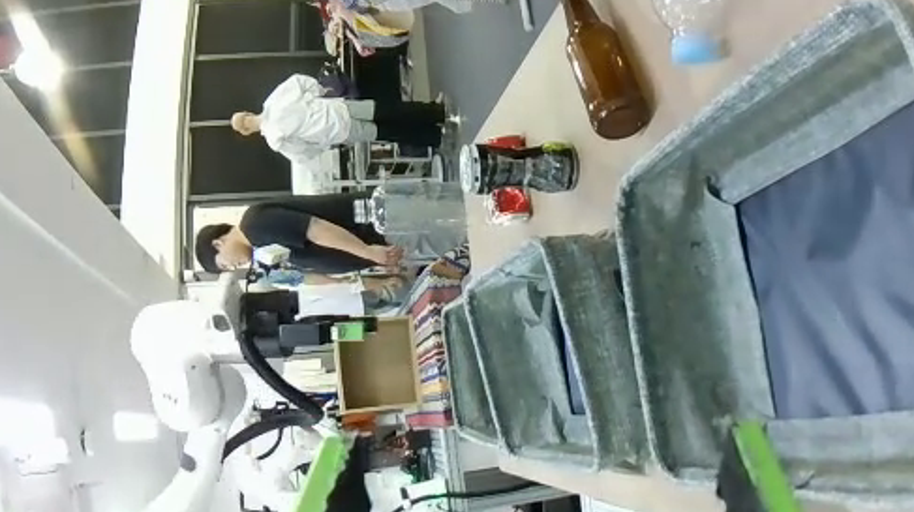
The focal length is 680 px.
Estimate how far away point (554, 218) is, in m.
0.863
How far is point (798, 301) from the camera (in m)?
0.427
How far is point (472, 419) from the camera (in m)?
1.121
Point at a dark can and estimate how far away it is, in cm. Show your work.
Position in the image: (526, 167)
Edge pixels: (460, 169), (578, 169)
Apparent span = 578 - 460 = 118 px
True span ≈ 13.5 cm
Depth = focal length * true span / apparent span = 680 * 13.5 / 118 = 77.8 cm
